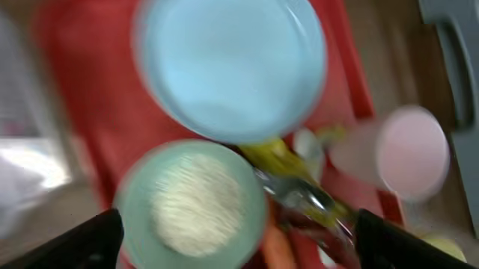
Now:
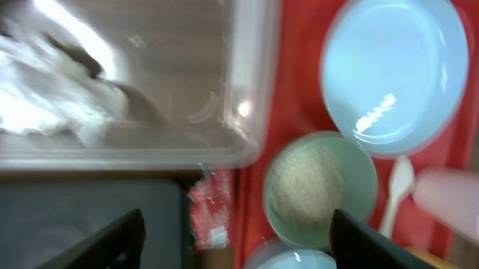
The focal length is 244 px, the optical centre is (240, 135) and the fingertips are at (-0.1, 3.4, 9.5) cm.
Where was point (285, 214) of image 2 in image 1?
[182, 248]
